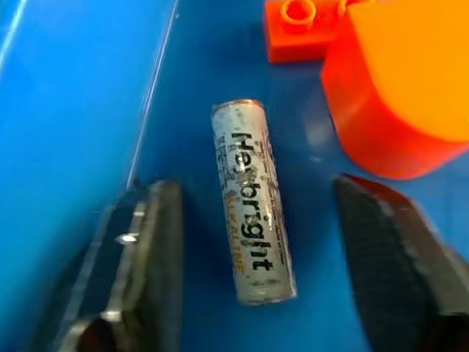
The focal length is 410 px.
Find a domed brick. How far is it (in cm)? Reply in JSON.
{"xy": [427, 76], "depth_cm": 7.8}
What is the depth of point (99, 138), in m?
0.084
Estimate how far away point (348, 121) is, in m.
0.093
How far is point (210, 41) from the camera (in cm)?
11.6
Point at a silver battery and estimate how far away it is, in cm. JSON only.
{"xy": [252, 200], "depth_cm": 9.1}
